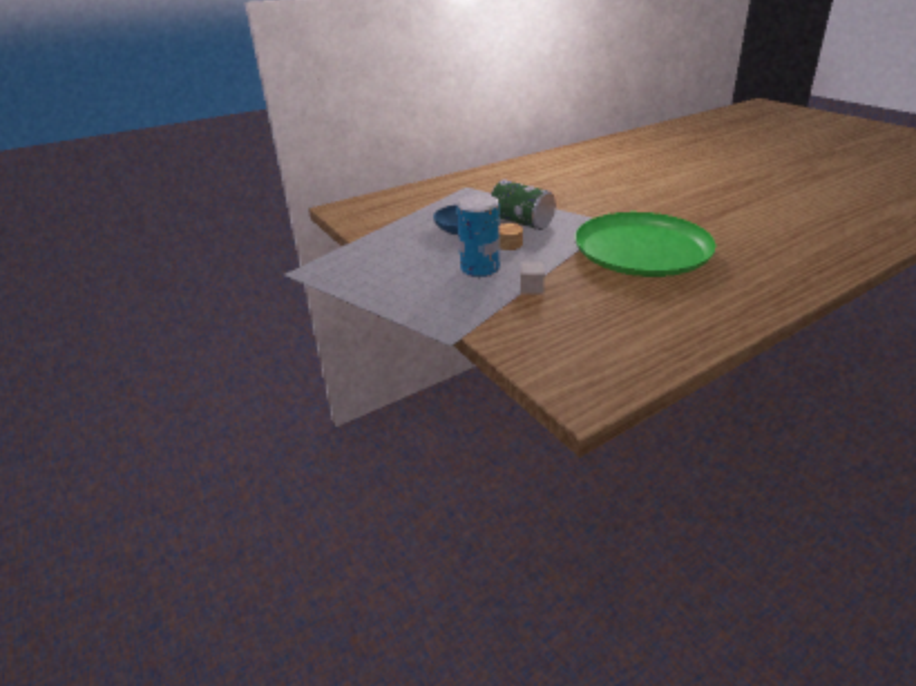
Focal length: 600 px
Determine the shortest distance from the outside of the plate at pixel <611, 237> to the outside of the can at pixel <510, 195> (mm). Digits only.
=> 73
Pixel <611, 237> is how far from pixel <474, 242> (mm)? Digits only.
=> 280
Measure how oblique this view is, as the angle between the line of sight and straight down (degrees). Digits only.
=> 55
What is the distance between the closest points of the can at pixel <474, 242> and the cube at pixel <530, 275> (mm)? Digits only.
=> 50
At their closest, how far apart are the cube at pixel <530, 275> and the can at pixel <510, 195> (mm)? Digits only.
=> 180
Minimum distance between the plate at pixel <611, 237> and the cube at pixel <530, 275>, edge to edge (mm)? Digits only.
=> 89
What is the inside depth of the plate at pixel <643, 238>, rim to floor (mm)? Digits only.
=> 20
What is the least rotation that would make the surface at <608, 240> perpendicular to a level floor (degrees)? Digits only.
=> 89
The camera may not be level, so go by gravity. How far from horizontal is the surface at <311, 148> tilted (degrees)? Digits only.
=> 90
